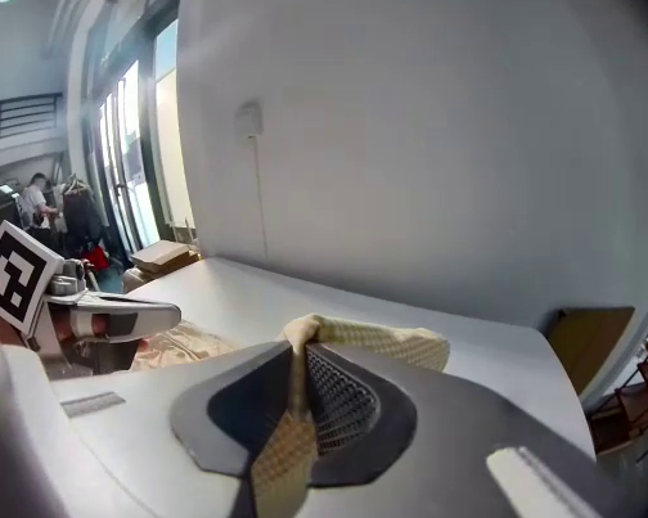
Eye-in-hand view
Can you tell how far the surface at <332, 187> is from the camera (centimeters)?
53.3 cm

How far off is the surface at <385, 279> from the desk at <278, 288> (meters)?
0.324 m

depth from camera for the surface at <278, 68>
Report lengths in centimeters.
41.9 cm

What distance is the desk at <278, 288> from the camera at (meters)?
0.574 m

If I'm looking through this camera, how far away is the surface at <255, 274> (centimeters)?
64.9 cm

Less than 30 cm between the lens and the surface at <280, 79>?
no

